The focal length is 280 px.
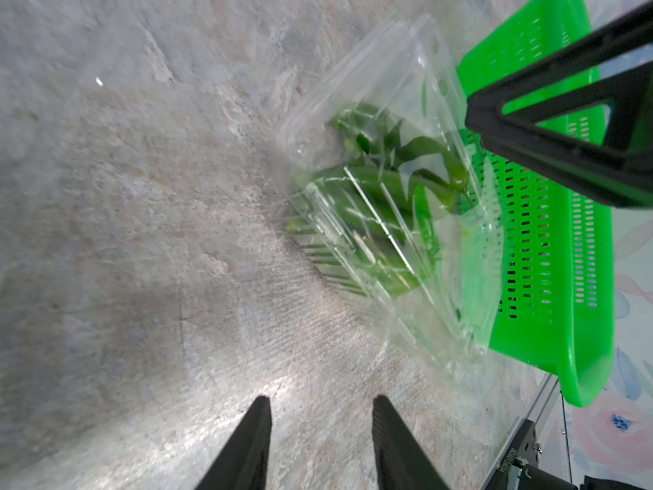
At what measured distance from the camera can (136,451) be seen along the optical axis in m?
0.112

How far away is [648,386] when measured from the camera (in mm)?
469

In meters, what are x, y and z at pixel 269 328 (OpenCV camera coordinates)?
(-0.032, 0.044, 0.154)

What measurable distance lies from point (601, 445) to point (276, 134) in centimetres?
78.4

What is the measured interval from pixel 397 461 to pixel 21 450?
0.416 ft

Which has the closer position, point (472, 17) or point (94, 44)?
point (94, 44)

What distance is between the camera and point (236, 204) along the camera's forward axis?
0.481 feet

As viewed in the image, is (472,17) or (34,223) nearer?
(34,223)

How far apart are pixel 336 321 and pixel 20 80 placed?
7.06 inches

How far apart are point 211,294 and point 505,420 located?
0.415 metres

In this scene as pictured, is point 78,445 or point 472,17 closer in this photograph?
point 78,445

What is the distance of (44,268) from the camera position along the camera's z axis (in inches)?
3.89

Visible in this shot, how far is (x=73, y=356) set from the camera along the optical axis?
102mm

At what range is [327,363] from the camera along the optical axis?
179mm

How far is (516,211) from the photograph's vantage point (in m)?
0.240

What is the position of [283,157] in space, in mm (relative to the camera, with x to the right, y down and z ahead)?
(-26, -49, 167)

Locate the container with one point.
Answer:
[394,127]

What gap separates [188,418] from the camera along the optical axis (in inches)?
4.93
